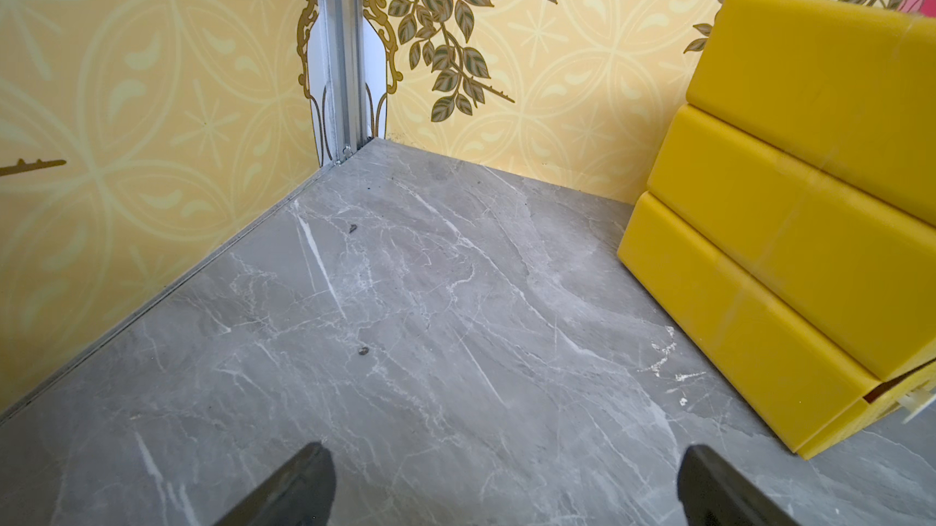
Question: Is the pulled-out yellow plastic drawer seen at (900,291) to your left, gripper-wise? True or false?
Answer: False.

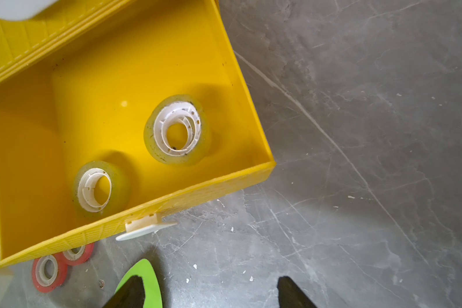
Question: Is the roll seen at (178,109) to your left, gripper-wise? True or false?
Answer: True.

